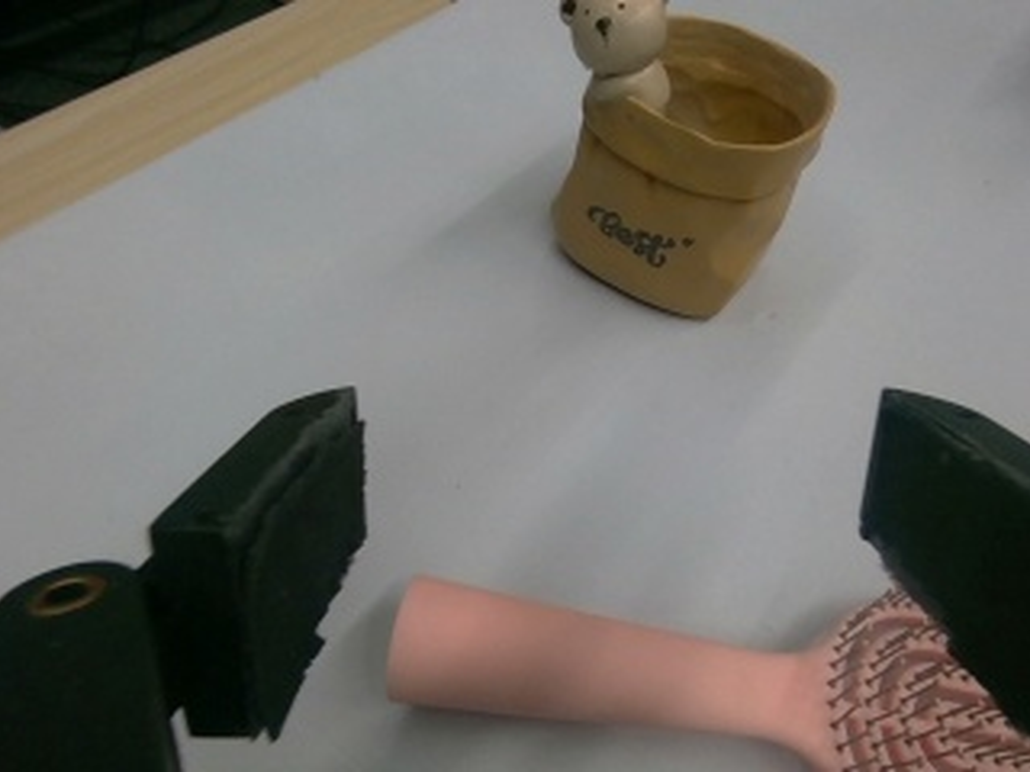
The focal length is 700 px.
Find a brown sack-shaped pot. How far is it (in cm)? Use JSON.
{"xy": [680, 184], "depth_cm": 21.6}
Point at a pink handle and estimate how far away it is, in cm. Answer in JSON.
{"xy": [503, 654], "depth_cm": 16.7}
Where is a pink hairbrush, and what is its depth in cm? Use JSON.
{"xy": [867, 699], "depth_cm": 17.0}
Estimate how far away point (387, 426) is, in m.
0.229
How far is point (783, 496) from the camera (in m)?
0.225
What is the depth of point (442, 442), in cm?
22.7
